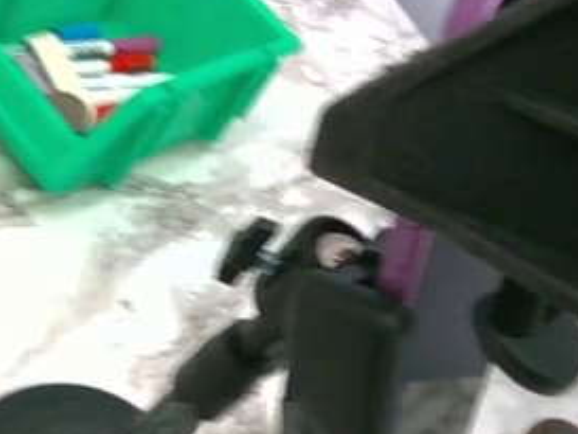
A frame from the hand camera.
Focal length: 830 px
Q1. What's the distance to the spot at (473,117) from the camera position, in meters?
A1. Its depth is about 0.132 meters.

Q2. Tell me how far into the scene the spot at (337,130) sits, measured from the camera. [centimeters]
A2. Its depth is about 14.6 centimeters.

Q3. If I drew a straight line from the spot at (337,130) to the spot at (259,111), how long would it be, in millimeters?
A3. Somewhere around 452 millimeters.

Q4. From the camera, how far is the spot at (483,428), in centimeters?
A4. 51.5 centimeters, roughly.

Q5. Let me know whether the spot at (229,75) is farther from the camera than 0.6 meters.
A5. no

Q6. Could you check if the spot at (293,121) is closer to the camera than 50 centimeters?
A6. no

